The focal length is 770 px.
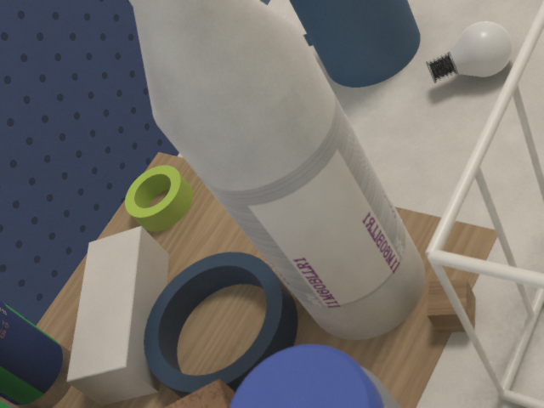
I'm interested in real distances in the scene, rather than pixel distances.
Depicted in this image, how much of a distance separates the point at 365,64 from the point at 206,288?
199 mm

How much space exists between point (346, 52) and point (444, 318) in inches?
8.74

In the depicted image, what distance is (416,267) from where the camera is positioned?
0.44 meters

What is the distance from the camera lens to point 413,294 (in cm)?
44.1

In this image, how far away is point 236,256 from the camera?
49.7 cm

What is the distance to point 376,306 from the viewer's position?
42.5cm

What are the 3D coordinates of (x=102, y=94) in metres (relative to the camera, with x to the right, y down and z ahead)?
(-0.224, -0.144, 1.012)

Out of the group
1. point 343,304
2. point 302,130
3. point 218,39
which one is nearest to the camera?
point 218,39

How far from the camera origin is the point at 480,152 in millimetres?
315

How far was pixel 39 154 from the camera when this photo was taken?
0.94 metres

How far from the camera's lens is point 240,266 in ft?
1.61

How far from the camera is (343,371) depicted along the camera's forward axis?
27.0 centimetres

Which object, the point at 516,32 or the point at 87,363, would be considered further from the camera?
the point at 516,32

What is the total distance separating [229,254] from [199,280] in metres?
0.03

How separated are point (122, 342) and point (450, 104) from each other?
0.889 feet

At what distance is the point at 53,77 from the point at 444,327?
674mm

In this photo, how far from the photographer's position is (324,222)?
1.204ft

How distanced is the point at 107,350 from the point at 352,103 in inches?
9.89

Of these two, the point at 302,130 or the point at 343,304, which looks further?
the point at 343,304

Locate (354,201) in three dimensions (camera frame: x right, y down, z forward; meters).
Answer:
(0.040, -0.001, 0.372)

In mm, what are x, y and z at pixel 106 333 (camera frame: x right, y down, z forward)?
(-105, 82, 485)

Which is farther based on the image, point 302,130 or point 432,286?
point 432,286

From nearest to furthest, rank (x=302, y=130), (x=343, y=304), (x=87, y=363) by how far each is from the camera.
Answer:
(x=302, y=130)
(x=343, y=304)
(x=87, y=363)
